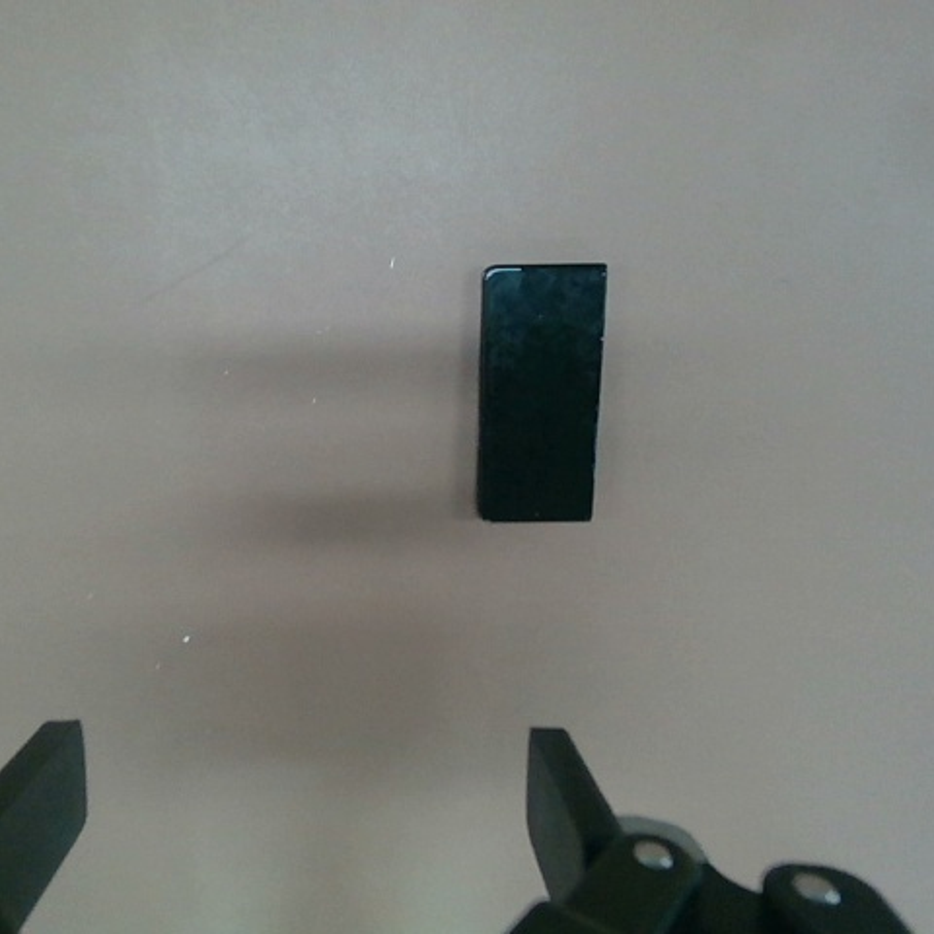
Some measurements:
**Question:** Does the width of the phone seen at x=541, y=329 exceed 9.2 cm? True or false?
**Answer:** False.

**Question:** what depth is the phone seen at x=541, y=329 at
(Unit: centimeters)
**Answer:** 44.0 cm.

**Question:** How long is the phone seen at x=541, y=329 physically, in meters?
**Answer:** 0.154 m.

